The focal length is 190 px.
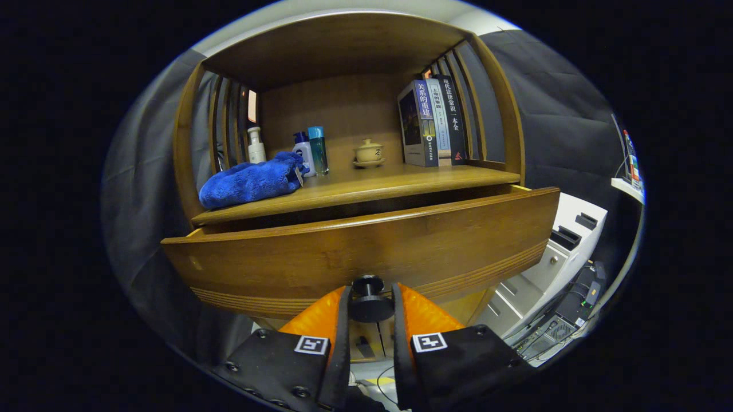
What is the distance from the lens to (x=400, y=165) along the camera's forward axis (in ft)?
1.650

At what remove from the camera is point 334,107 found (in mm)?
490

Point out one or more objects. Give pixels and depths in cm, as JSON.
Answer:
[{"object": "lidded teacup", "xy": [368, 153], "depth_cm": 47.3}, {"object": "blue towel", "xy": [249, 182], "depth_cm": 23.9}, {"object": "drawer", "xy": [355, 251], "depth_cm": 14.3}, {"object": "countertop", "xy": [366, 191], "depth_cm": 22.6}]

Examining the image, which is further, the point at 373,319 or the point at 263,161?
the point at 263,161

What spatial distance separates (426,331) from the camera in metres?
0.075

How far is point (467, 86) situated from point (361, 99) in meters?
0.334

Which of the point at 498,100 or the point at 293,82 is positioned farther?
the point at 293,82

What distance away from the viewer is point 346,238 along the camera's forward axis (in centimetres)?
13.9

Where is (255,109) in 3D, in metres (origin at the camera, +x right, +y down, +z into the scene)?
(-0.368, -0.377, 0.416)

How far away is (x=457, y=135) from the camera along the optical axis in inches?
14.64

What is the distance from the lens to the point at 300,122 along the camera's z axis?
0.493 meters

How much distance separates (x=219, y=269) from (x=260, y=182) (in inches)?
6.25

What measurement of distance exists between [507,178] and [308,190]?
0.317 m

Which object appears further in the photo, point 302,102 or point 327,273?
point 302,102

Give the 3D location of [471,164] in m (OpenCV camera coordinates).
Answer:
(0.228, -0.129, 0.376)

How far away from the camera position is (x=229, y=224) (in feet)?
0.776

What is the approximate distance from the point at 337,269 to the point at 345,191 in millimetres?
125

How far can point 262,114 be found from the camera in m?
0.459
